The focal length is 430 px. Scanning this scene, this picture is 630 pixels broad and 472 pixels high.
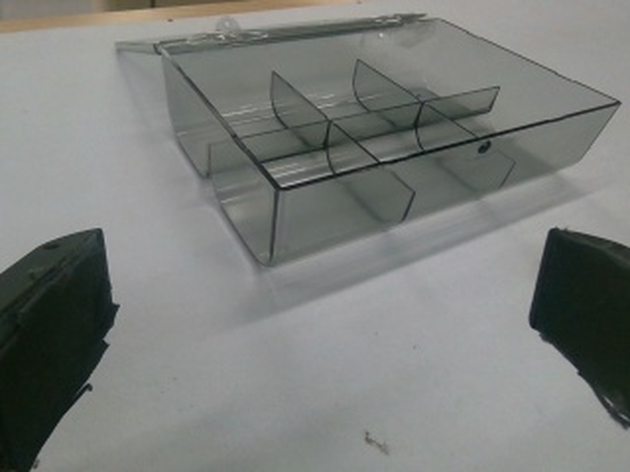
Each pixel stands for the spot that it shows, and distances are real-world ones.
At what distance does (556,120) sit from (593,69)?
0.241 metres

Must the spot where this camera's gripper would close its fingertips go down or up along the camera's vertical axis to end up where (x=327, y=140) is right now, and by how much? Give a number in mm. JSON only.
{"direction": "up", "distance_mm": 49}

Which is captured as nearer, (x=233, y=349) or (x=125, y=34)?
(x=233, y=349)

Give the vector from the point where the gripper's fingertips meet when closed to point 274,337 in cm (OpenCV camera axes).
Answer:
(-1.4, 3.3, 3.4)

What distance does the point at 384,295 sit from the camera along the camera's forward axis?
0.166m

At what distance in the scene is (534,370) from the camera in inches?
5.92

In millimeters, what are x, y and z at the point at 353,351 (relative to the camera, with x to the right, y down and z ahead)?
(13, 39, 146)

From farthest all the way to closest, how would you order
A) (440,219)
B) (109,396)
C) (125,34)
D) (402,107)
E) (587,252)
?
(125,34), (402,107), (440,219), (109,396), (587,252)

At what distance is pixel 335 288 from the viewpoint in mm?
165

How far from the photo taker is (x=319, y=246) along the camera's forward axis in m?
0.164

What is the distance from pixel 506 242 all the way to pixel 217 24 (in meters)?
0.293

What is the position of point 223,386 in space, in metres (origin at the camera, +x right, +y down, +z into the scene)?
(-0.029, 0.047, 0.131)

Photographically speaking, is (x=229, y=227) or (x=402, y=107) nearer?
(x=229, y=227)

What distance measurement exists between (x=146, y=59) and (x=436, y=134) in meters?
0.207

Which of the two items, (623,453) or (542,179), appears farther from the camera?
(542,179)

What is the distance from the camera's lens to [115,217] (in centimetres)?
17.8

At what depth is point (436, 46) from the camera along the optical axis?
11.27 inches

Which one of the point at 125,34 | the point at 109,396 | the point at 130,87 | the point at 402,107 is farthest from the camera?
the point at 125,34

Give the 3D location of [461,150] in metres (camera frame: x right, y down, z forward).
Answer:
(0.055, -0.032, 0.166)

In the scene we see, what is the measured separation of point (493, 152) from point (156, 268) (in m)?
0.142

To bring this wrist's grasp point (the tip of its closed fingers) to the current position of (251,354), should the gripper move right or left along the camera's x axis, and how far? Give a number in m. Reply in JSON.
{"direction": "left", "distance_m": 0.021}

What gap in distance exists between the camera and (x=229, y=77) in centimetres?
22.9

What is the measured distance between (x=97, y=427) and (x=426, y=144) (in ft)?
0.667

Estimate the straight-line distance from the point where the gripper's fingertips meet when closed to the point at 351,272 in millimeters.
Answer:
63

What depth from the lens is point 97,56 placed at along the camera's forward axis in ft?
0.965

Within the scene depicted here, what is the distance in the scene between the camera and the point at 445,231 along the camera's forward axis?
7.80 inches

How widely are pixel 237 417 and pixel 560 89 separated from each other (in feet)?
0.734
